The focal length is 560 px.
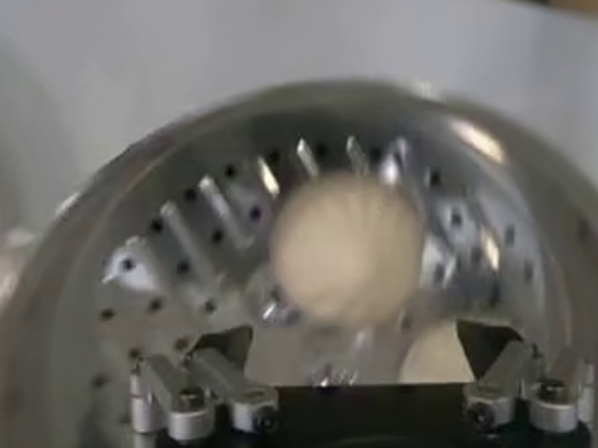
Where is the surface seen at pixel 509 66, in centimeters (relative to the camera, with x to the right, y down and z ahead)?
(17.0, -12.6, 43.1)

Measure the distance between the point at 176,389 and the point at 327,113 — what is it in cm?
16.6

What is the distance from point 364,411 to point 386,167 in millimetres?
163

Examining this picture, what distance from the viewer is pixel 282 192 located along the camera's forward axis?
0.939 feet

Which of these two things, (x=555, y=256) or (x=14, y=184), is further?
(x=14, y=184)

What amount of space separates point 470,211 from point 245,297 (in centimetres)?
12.9

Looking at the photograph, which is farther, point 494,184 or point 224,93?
point 224,93

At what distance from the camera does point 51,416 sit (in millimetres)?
284

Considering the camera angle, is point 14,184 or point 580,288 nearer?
point 580,288

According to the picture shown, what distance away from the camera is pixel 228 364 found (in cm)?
17.2

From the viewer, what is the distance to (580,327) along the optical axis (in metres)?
0.293

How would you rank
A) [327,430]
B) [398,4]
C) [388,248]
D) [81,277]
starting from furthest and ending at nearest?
[398,4], [81,277], [388,248], [327,430]

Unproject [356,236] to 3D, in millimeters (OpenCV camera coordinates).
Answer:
(26, 6, 251)

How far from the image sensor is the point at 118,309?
0.292m

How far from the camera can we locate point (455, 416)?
146 mm

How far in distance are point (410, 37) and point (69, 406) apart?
1.108 feet

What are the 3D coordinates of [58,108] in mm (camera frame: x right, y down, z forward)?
(-173, -84, 414)

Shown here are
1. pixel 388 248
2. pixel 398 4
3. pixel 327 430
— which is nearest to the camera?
pixel 327 430

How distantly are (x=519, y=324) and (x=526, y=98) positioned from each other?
214 mm

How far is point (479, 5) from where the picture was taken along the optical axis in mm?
421

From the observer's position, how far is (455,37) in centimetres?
42.5

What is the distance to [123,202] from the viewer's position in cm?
27.8

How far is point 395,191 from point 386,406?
136 mm
